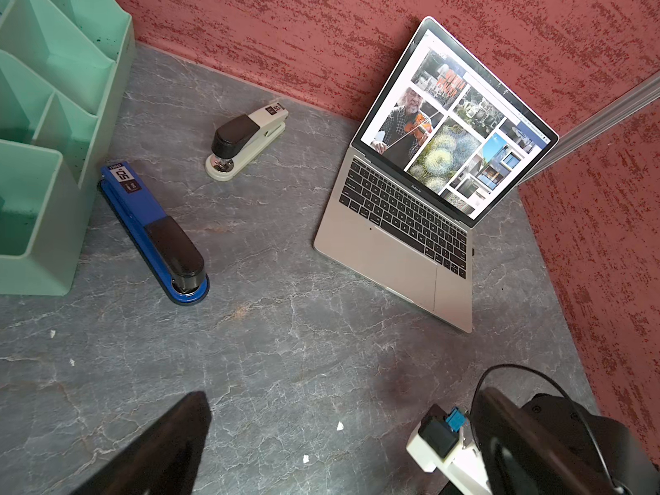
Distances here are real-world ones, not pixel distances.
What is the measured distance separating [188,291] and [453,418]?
0.296 meters

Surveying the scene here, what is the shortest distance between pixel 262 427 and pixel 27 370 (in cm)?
20.0

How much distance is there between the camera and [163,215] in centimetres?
27.7

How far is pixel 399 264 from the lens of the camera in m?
0.445

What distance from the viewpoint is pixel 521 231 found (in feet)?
2.215

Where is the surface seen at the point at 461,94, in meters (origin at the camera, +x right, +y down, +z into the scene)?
(0.213, -0.231, 0.437)

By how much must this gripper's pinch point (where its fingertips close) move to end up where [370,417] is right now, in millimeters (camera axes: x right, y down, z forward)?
(46, 146, 245)

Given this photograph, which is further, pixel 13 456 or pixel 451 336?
pixel 451 336

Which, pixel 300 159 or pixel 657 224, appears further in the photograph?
pixel 657 224

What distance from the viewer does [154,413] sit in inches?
10.24

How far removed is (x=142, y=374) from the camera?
267mm

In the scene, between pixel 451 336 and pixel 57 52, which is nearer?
pixel 57 52

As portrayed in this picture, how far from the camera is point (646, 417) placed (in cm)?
52.3

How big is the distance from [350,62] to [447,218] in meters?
0.322

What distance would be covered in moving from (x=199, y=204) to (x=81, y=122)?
0.127 m

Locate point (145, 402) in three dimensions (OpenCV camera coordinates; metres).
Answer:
(-0.166, 0.131, 0.260)

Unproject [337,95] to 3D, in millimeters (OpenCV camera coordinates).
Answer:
(16, -269, 523)

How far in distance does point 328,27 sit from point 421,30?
13.9 cm

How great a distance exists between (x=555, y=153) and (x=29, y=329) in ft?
3.265

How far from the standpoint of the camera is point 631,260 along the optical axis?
55.9 cm

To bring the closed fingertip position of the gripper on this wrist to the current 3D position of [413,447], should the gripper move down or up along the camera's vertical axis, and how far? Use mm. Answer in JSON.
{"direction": "down", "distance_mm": 132}

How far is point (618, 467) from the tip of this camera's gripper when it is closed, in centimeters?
21.4

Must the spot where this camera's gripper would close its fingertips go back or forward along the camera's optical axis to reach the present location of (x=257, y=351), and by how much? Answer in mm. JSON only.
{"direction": "forward", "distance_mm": 219}

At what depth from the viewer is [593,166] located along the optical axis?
0.633 metres

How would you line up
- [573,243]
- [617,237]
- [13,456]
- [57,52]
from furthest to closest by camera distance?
[573,243]
[617,237]
[57,52]
[13,456]

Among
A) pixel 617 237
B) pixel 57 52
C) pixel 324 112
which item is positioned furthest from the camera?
pixel 617 237

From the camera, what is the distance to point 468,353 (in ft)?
1.475
